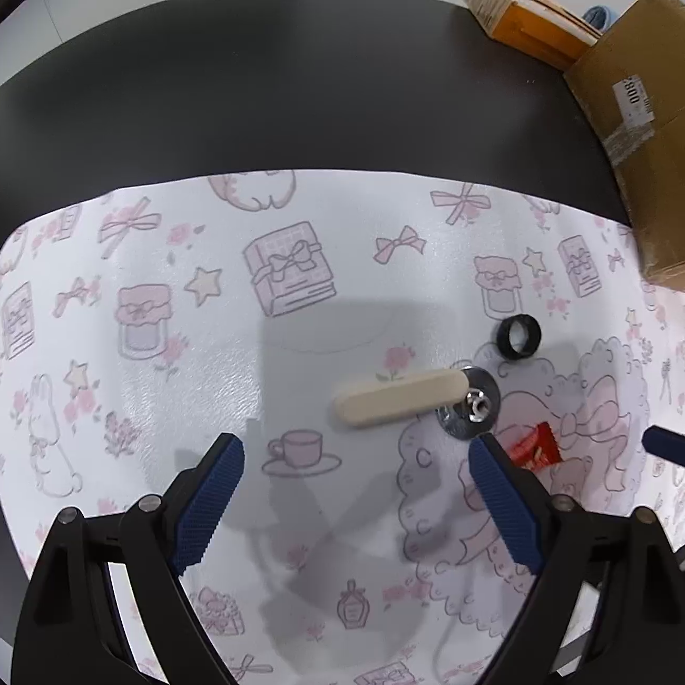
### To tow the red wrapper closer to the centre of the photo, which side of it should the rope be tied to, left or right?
left

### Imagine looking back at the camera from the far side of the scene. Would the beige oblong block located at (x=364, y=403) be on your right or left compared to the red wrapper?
right

